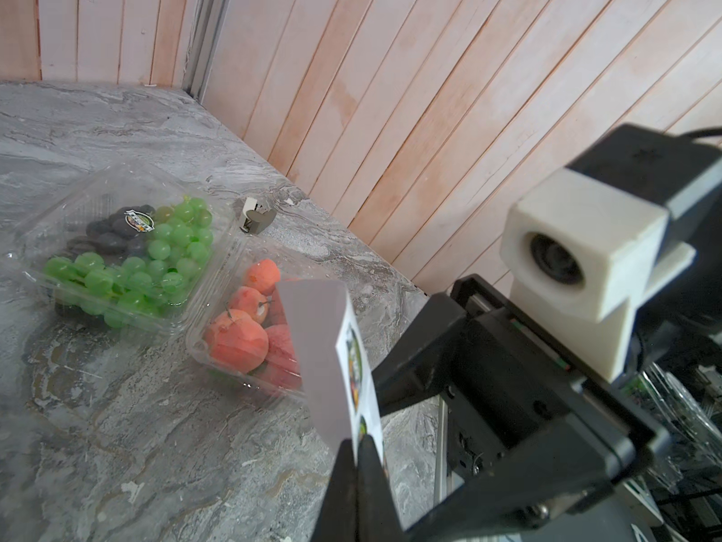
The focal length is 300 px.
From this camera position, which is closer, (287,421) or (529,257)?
(529,257)

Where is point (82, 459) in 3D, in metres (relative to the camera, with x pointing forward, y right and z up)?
(0.201, -0.190, -0.120)

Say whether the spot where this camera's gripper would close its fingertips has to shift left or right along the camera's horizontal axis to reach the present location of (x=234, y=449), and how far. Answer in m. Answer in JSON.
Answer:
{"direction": "left", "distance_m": 0.108}

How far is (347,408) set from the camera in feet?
0.277

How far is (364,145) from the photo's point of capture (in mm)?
639

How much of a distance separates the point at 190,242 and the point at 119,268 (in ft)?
0.198

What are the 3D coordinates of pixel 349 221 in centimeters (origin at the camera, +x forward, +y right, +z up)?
(71.1, -2.8, 10.8)

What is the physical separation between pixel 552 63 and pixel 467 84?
0.134 m

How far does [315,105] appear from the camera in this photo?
63.2 cm

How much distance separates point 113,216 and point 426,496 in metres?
0.424

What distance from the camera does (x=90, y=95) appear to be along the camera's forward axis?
0.447 m

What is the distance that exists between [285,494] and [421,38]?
0.658 meters

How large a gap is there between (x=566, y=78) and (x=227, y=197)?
59.0 cm

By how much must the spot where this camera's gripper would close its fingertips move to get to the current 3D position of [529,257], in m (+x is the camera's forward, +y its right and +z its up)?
(0.008, 0.057, 0.057)

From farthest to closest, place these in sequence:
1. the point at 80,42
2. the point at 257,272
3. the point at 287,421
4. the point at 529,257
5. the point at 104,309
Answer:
the point at 80,42
the point at 257,272
the point at 287,421
the point at 104,309
the point at 529,257

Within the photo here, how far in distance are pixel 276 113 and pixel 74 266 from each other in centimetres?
52.9

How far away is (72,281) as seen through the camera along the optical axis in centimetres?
22.8

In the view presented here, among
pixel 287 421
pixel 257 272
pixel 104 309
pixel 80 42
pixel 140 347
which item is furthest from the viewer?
pixel 80 42

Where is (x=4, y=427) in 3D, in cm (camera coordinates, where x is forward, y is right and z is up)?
(19.0, -23.0, -9.5)

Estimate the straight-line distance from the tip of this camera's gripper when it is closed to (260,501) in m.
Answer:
0.209

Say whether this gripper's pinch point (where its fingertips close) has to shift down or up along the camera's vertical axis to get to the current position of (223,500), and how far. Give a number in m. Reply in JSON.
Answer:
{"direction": "down", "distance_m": 0.114}

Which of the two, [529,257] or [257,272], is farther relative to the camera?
[257,272]

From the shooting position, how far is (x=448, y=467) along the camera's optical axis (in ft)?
1.240

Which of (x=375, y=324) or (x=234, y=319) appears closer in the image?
(x=234, y=319)

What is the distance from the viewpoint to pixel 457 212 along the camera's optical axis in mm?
647

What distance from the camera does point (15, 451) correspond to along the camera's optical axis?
0.186 meters

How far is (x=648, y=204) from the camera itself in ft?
0.269
